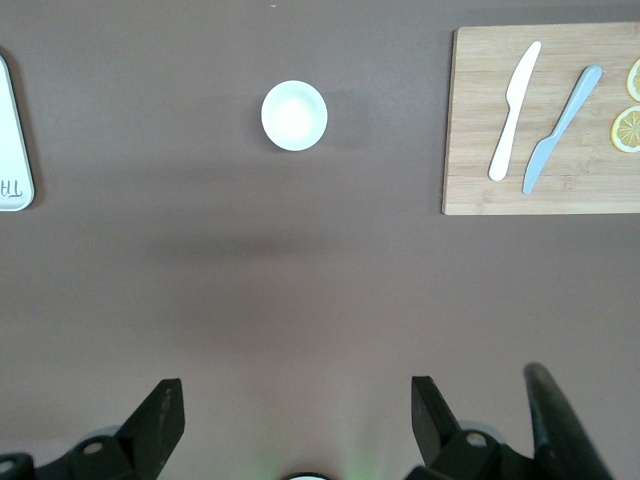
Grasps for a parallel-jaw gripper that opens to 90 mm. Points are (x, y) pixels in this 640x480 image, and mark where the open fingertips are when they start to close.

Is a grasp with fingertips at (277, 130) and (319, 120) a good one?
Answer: No

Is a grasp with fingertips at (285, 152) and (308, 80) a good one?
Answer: Yes

